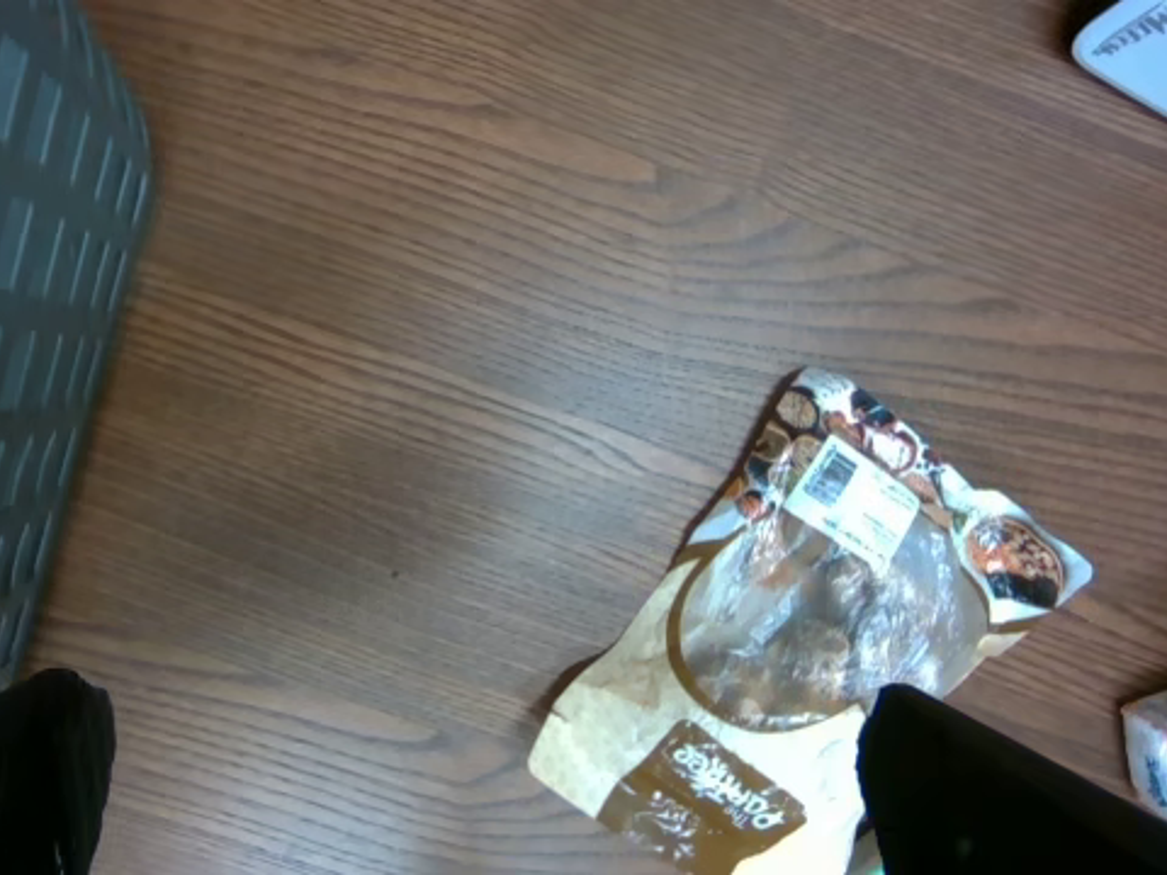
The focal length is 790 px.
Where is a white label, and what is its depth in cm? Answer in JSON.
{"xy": [852, 501], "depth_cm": 34.6}
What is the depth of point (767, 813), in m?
0.344
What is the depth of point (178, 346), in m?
0.360
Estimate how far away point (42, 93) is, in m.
0.225
